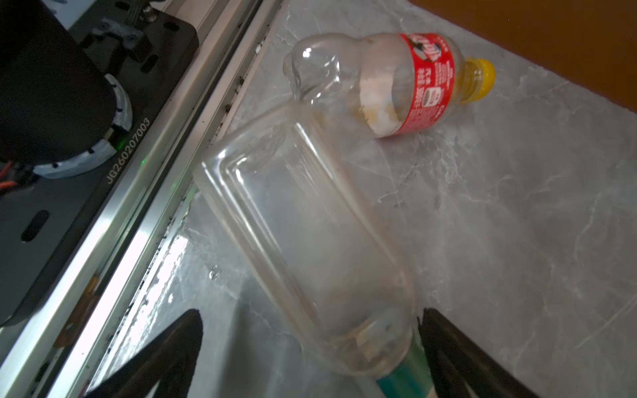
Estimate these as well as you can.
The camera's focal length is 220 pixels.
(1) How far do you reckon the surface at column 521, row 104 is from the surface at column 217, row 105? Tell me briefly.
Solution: Straight line: 30.2 cm.
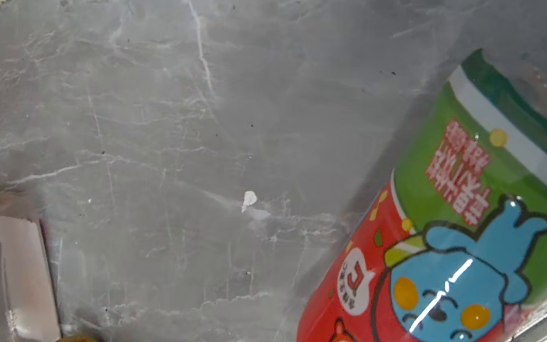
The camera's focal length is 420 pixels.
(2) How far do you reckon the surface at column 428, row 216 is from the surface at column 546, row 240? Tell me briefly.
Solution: Straight line: 3.0 cm.
